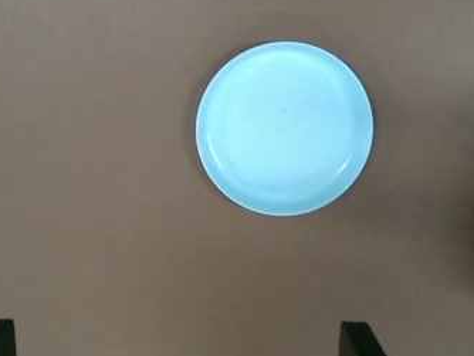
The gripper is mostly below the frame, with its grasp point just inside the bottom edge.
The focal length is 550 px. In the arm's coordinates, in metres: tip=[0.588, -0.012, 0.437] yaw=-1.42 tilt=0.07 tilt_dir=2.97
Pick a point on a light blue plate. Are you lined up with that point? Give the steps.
Light blue plate: at (285, 129)
Going straight down, the gripper lands at: (211, 140)
Error right in the image: about 0.080 m
Error up in the image: about 0.010 m
Image right, in the arm's axes = (cos(yaw), sin(yaw)) = (cos(-1.42), sin(-1.42)) = (0.150, -0.989)
Image up, in the arm's axes = (-sin(yaw), cos(yaw)) = (0.989, 0.150)
Move = error right * image right + error up * image up = 0.080 * (0.150, -0.989) + 0.010 * (0.989, 0.150) = (0.022, -0.078) m
New position = tip + move = (0.588, -0.012) + (0.022, -0.078) = (0.610, -0.090) m
Distance to move = sqrt(0.022^2 + (-0.078)^2) = 0.081 m
Lined up (within 0.02 m)? 0.081 >= 0.02, so no
